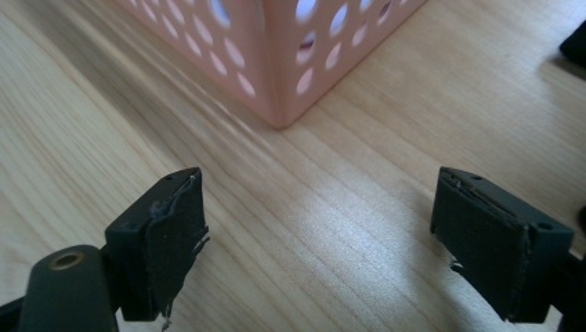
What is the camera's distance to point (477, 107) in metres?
0.122

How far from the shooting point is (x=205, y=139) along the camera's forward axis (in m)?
0.124

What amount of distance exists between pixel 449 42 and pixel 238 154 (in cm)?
10.8

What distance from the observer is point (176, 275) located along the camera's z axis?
74mm

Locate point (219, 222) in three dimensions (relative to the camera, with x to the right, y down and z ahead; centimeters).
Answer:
(-2.7, 2.1, 11.0)

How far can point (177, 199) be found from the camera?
0.244 feet

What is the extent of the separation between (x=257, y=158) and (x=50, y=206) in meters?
0.084

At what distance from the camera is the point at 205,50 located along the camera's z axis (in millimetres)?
113

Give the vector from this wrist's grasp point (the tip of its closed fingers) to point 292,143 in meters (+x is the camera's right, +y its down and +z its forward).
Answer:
(-0.009, -0.016, 0.008)

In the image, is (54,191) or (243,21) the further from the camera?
(54,191)

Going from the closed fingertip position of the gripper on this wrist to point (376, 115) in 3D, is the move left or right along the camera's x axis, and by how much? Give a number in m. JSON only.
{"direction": "right", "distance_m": 0.026}

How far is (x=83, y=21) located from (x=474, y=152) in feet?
0.657

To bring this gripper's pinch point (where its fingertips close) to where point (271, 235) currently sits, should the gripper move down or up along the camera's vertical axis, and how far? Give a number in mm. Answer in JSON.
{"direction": "down", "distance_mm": 18}

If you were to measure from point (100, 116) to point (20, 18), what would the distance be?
9.2 cm

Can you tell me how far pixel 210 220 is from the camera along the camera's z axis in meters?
0.110

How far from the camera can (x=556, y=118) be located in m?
0.118

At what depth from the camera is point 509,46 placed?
13.3cm

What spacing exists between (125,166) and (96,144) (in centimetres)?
1.9

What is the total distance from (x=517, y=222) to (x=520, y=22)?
0.126m

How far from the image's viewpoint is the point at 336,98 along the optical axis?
128 mm

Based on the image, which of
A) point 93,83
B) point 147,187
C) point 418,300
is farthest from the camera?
point 93,83

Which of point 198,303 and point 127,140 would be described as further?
point 127,140

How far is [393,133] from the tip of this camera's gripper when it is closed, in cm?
3.7

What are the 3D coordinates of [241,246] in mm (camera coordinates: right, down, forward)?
(-18, 29, 106)

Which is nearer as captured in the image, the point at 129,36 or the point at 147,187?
the point at 147,187

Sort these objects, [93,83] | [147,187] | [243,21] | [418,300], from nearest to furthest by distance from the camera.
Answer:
[243,21] < [418,300] < [147,187] < [93,83]

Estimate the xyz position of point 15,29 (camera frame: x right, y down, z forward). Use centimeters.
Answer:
(-14.8, -7.2, 16.0)
